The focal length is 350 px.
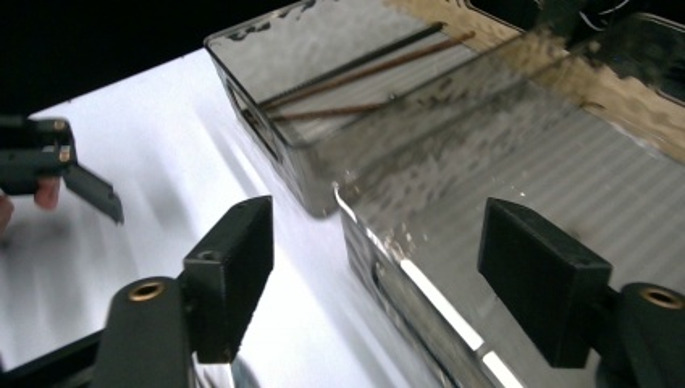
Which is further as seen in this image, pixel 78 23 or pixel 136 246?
pixel 78 23

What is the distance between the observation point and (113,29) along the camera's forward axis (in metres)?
0.426

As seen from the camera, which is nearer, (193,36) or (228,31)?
(228,31)

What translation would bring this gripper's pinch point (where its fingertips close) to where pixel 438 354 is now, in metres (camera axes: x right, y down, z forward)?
(0.036, 0.067, 0.048)

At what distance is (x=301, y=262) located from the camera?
0.237 metres

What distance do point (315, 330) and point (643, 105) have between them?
0.294m

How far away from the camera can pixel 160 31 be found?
0.449 meters

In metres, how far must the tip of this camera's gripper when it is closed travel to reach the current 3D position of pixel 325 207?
0.139

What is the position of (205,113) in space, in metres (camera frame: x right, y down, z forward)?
(-0.133, -0.078, 0.343)

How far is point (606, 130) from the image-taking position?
281 millimetres

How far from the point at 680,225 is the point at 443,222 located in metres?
0.150

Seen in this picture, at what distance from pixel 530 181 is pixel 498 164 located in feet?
0.086

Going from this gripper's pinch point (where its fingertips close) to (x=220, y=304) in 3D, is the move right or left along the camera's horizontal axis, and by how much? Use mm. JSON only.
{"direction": "left", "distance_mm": 32}

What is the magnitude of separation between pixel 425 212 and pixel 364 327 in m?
0.091

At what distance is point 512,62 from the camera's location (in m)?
0.258

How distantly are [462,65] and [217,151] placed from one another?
21.1 centimetres

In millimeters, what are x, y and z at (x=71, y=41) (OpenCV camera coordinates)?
(-321, -182, 415)

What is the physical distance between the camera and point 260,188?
0.916 ft

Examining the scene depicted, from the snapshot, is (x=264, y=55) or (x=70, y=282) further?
(x=264, y=55)

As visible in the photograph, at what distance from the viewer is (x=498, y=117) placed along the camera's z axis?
22.8 cm

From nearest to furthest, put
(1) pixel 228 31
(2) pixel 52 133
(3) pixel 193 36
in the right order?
(2) pixel 52 133, (1) pixel 228 31, (3) pixel 193 36

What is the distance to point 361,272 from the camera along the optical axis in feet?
0.671

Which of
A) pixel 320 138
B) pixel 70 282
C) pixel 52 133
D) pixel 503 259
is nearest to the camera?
pixel 503 259

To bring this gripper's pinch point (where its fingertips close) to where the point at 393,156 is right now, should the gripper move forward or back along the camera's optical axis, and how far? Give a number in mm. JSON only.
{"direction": "forward", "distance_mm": 76}

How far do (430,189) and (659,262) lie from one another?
0.469ft

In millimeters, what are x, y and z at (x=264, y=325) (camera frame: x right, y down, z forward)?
(-48, 80, 214)

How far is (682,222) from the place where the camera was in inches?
8.94
